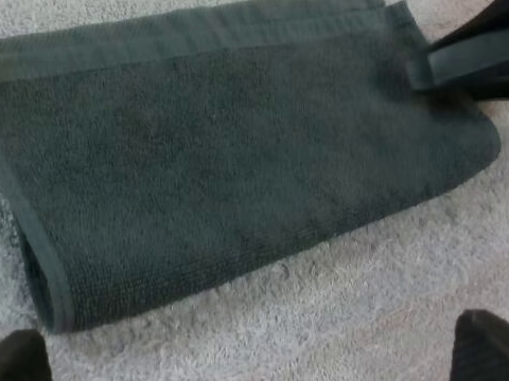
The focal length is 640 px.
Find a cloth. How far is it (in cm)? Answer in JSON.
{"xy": [175, 151], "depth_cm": 30.5}
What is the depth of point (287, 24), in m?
0.371
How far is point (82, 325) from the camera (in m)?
0.255
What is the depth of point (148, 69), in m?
0.316
